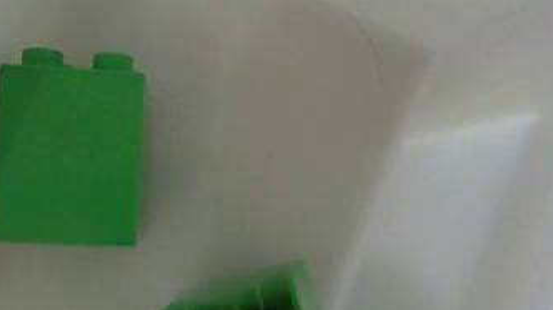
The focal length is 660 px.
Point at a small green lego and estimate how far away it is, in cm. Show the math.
Location: (69, 124)
Opposite edges: (62, 243), (73, 66)
Apparent size = sqrt((73 - 62)^2 + (243 - 66)^2) = 177 px
Actual size: about 3.8 cm
Distance from the camera = focal length * actual size / apparent size = 660 * 3.8 / 177 = 14.2 cm
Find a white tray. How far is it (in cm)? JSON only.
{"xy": [387, 12], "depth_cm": 17.3}
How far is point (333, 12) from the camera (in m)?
0.179
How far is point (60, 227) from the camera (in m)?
0.139
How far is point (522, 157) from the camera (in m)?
0.111
